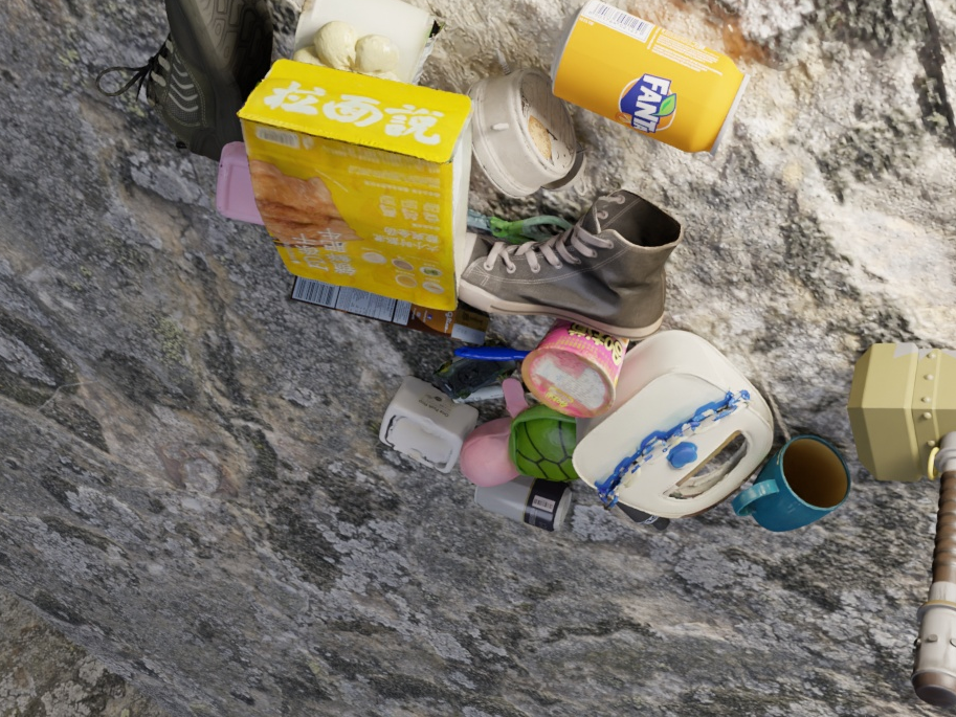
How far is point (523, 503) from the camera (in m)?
1.205
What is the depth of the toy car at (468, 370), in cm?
111.0
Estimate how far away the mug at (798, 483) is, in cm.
103.3
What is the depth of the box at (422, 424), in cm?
120.2
